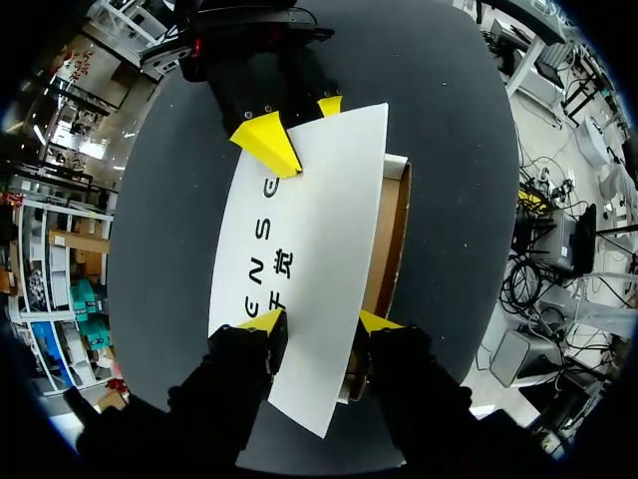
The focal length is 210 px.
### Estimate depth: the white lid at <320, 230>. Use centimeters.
10.0 cm

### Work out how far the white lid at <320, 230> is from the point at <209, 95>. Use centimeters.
31.8 cm

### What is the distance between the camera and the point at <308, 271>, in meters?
0.100 m

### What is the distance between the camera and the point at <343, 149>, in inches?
4.1 in

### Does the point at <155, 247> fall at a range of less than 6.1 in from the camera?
no

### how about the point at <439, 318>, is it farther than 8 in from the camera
no

